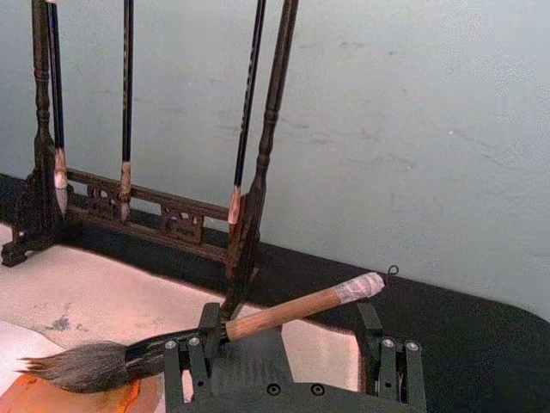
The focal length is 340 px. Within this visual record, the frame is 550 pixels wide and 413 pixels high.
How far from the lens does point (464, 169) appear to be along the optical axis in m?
0.421

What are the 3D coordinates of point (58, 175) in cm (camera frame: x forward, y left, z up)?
(36.2, 23.2, 3.3)

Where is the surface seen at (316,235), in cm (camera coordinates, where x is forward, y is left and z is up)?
(50.2, -6.4, -4.2)

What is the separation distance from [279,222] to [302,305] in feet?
0.914

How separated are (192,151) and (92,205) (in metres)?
0.174

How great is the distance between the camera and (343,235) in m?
0.491

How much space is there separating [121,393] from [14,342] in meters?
0.116

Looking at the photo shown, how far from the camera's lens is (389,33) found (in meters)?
0.394

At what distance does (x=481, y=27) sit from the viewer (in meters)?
0.370

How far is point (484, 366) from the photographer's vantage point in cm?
33.7

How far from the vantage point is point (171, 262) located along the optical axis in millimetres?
421

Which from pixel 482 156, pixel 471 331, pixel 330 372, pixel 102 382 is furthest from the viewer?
pixel 482 156

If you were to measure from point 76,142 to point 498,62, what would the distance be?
0.611 m

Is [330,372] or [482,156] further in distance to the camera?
[482,156]

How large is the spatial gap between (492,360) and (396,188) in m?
0.220

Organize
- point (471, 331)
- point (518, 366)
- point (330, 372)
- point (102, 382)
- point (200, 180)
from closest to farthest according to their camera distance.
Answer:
1. point (102, 382)
2. point (330, 372)
3. point (518, 366)
4. point (471, 331)
5. point (200, 180)

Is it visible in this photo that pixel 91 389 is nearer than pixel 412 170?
Yes

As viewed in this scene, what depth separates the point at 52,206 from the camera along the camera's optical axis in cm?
39.4

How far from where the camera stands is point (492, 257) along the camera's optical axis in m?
0.445

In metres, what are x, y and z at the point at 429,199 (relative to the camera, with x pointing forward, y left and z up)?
(0.443, -0.205, 0.010)

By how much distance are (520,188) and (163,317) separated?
43.8cm

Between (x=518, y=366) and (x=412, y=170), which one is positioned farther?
(x=412, y=170)

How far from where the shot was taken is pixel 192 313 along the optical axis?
34.4cm
